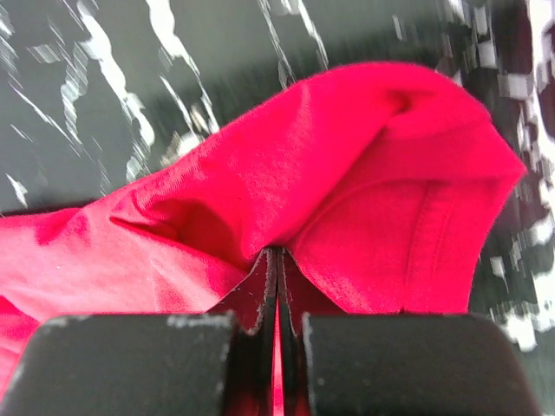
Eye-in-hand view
How far does the surface at (137, 35) lie from the point of view of this shot (cm)?
Answer: 13.9 centimeters
Give me the depth of the surface at (83, 218). In cm, please.
Answer: 17.4 centimeters
What's the depth of the surface at (41, 81) in this frame (cm)?
Answer: 16.3 centimeters
What depth would a depth sensor at the camera report for the surface at (1, 143) (cm)?
Answer: 18.5 centimeters
How far off is the surface at (306, 133) from whoever took this picture (cm)?
Answer: 11.2 centimeters
